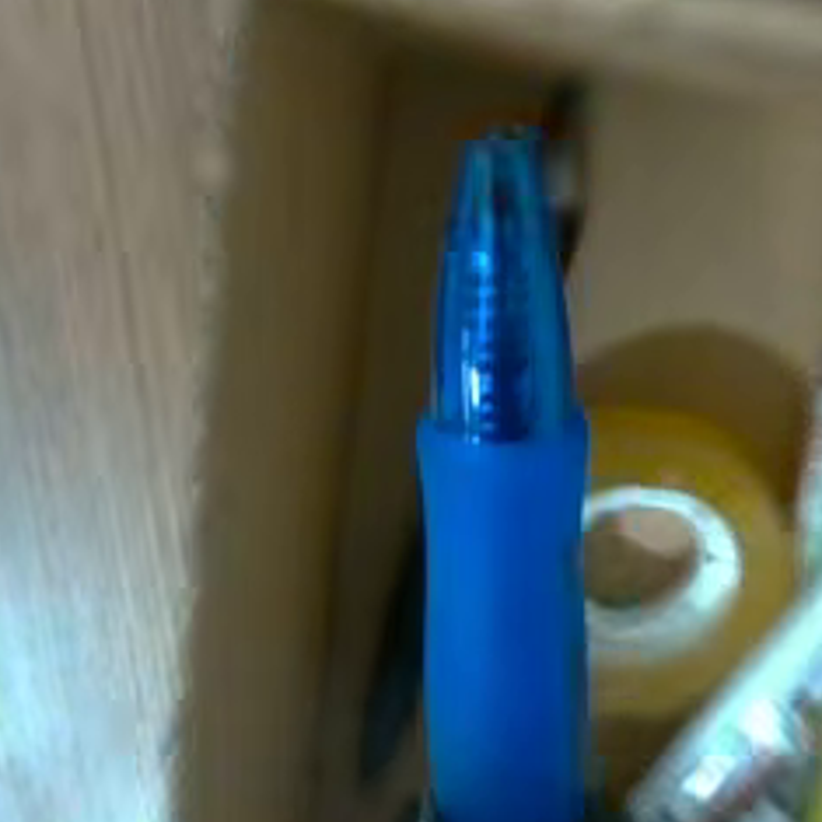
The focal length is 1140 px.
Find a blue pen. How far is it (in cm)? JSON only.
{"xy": [501, 431], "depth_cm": 7.5}
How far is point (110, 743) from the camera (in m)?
0.25
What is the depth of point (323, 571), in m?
0.22
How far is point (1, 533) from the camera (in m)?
0.23
